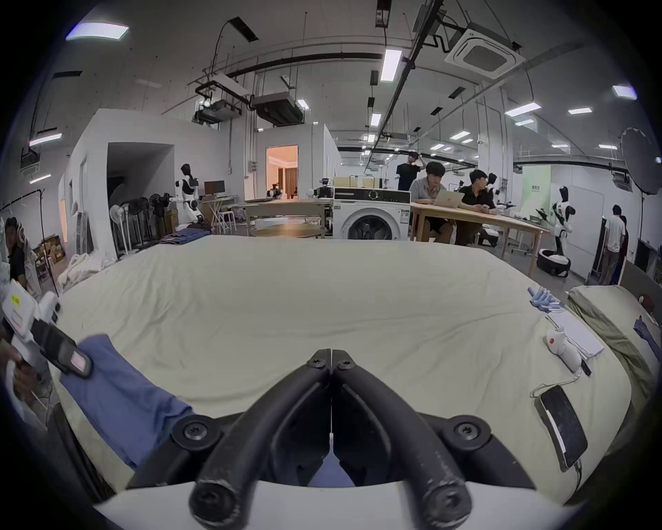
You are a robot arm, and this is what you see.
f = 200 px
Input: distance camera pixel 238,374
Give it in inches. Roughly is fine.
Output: 9 in.
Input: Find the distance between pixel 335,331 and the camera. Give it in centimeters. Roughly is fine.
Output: About 34 cm from the camera.
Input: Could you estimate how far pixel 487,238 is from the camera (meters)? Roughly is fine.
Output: 3.13 m or so.
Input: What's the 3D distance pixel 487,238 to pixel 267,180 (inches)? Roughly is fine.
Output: 253 in or so.
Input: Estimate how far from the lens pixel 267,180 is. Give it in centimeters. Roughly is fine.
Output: Depth: 596 cm.
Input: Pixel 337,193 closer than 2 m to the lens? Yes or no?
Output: Yes.
